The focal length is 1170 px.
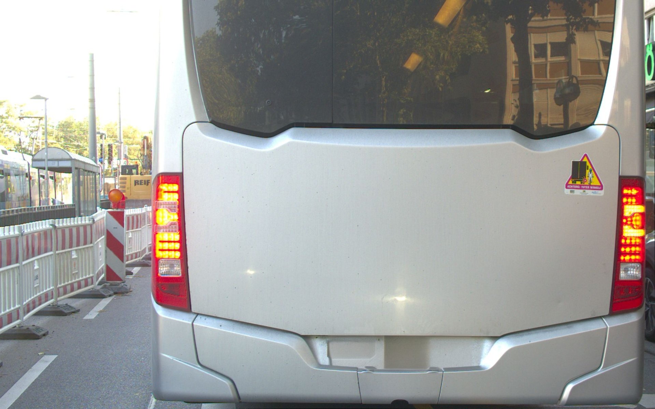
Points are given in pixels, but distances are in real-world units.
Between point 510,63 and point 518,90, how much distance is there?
0.17 m

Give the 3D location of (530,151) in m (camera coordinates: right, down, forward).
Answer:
(1.00, -0.24, 5.71)

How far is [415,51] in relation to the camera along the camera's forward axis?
18.7 feet

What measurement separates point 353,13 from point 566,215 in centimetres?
143

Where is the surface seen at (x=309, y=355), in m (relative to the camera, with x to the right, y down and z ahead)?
(-0.08, 0.76, 5.75)

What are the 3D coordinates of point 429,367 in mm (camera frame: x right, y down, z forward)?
(509, 813, 5707)

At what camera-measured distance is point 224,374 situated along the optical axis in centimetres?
573

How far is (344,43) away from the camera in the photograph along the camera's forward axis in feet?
18.7

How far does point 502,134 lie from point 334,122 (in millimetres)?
841

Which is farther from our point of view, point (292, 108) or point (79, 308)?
point (79, 308)

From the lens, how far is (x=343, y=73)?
18.7 feet

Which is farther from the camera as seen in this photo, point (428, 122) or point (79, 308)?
point (79, 308)

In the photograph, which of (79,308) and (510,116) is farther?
(79,308)

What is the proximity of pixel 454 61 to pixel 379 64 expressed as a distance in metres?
0.37

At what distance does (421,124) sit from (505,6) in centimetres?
72

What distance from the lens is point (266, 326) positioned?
5.74 meters

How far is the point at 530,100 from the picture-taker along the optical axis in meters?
5.72

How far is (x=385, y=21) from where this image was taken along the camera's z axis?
18.5 feet

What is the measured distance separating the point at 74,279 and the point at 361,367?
933cm

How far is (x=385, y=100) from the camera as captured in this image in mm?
5694

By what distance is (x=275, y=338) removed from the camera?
18.9ft
